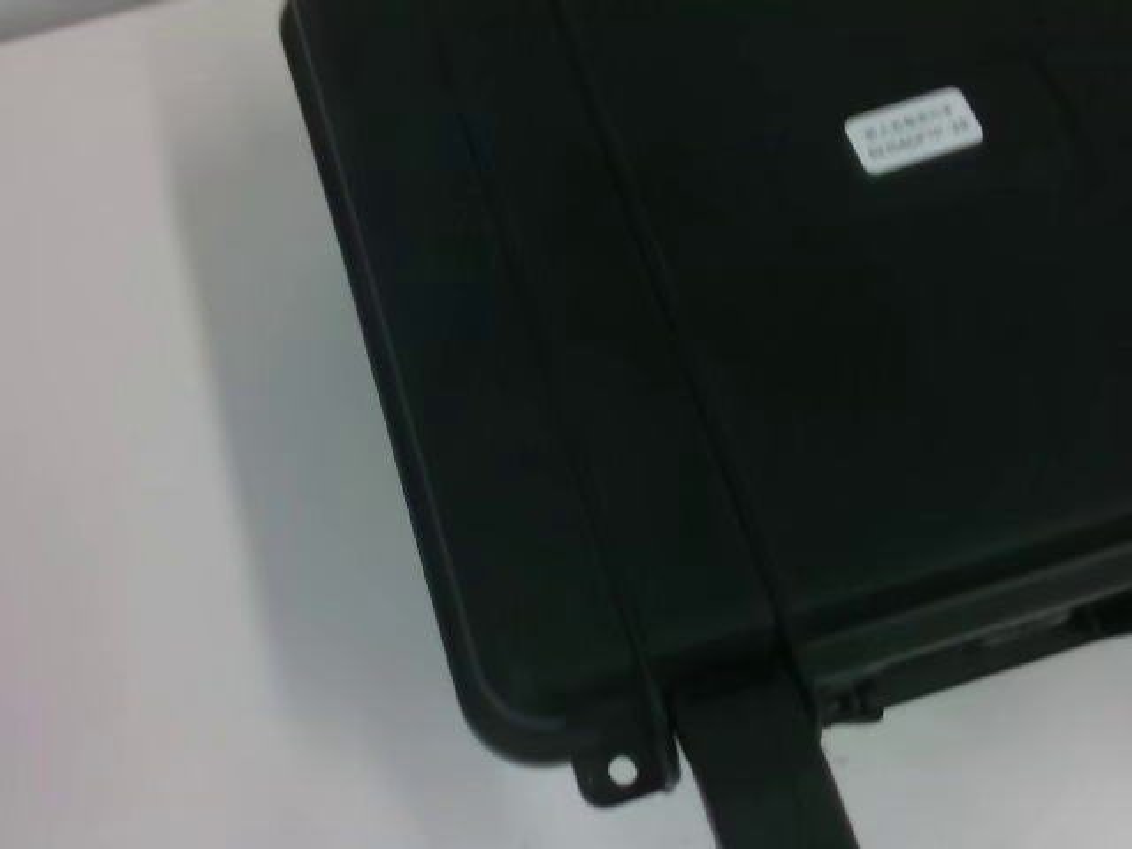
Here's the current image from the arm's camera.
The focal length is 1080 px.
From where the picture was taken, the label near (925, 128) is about 24.9 centimetres away.
